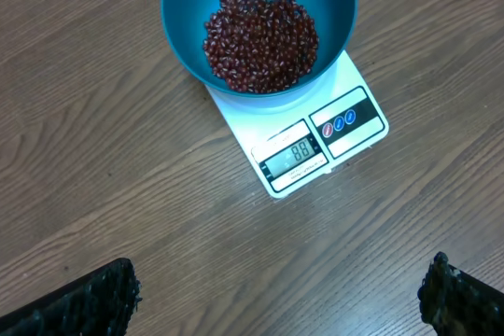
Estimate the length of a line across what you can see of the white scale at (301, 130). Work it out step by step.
Actual size ~ 15.3 cm
Edge pixels: (241, 145), (362, 77)
Size in the image = sqrt((362 - 241)**2 + (145 - 77)**2) = 139 px
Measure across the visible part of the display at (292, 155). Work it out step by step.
Actual size ~ 5.2 cm
Edge pixels: (269, 169), (311, 145)
Size in the image = sqrt((311 - 269)**2 + (169 - 145)**2) = 48 px
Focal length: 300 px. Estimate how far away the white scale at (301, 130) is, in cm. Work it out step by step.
Distance from the camera = focal length * actual size / size in the image = 300 * 15.3 / 139 = 33.0 cm
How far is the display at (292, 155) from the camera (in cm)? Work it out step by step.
Distance from the camera = focal length * actual size / size in the image = 300 * 5.2 / 48 = 32.5 cm
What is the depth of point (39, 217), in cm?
34.5
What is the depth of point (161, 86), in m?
0.36
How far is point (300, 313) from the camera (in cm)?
33.6
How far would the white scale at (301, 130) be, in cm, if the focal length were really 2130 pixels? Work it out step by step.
Distance from the camera = focal length * actual size / size in the image = 2130 * 15.3 / 139 = 234.5 cm
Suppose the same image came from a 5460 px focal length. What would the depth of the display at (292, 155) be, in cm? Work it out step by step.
Distance from the camera = focal length * actual size / size in the image = 5460 * 5.2 / 48 = 591.5 cm
